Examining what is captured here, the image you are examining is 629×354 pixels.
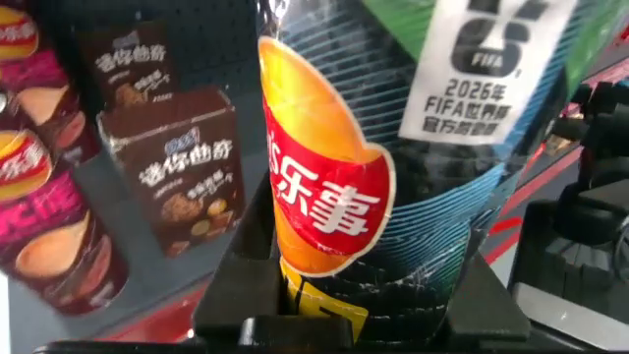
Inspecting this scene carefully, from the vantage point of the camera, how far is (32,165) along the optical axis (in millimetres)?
180

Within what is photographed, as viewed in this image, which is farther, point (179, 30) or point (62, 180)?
point (179, 30)

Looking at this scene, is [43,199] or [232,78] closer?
[43,199]

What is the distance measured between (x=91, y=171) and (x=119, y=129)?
194mm

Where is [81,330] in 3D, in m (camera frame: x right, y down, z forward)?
(-0.186, 0.118, 0.252)

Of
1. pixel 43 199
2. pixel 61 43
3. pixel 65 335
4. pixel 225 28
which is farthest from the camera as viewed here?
pixel 225 28

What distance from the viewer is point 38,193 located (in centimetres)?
18.6

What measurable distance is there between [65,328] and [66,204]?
0.396 feet

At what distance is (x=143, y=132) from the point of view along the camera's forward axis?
21.4 centimetres

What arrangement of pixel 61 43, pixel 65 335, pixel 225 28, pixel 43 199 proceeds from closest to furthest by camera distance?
pixel 43 199 < pixel 65 335 < pixel 61 43 < pixel 225 28

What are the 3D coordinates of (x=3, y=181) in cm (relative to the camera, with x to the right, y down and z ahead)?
(-16.9, -0.1, 17.1)

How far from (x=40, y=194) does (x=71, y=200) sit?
18 mm

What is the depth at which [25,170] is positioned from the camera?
0.18 meters

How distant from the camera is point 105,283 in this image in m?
0.26

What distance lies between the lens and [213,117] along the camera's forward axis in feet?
0.78

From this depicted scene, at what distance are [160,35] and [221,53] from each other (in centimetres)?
10.4

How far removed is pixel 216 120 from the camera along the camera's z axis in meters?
0.24

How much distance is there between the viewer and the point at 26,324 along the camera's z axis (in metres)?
0.25

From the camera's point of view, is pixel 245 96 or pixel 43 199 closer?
pixel 43 199

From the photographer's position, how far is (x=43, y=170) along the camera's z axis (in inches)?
7.28

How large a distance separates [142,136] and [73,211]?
0.219 ft

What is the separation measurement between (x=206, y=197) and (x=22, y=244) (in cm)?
12.4

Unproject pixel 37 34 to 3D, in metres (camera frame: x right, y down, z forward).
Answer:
(-0.281, -0.150, 0.320)
